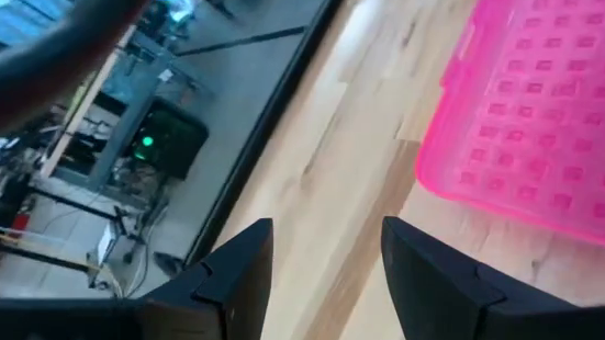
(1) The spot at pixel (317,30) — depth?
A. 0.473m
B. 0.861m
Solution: A
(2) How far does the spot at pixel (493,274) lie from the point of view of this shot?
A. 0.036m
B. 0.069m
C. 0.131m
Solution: B
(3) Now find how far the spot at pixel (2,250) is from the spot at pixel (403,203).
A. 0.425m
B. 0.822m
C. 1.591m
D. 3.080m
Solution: D
